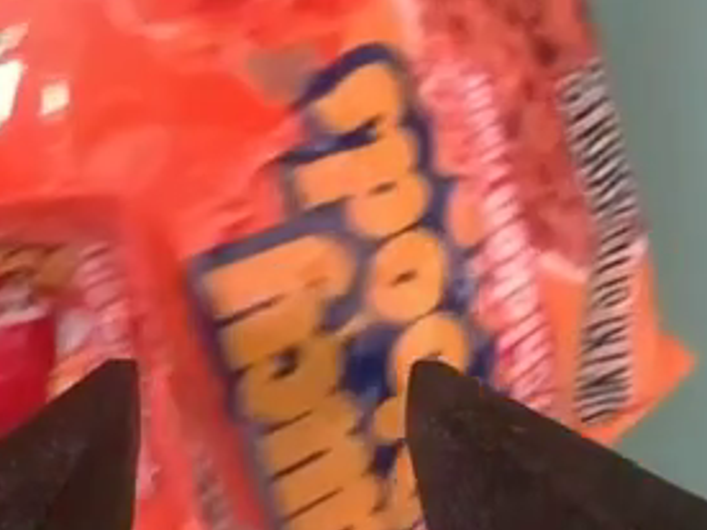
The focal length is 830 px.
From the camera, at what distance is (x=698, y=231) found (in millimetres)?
179

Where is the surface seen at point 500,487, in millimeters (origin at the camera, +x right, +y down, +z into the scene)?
(14, 21, 83)

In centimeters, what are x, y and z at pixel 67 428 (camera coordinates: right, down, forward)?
(-2.9, 1.6, 8.0)

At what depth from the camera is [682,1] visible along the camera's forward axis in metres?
0.161

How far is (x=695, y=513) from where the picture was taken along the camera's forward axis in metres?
0.072

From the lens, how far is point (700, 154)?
0.565 ft

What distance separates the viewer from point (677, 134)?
0.170 meters

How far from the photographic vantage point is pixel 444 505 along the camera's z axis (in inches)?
3.81

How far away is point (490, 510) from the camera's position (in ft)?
0.280

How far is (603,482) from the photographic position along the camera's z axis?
0.251ft
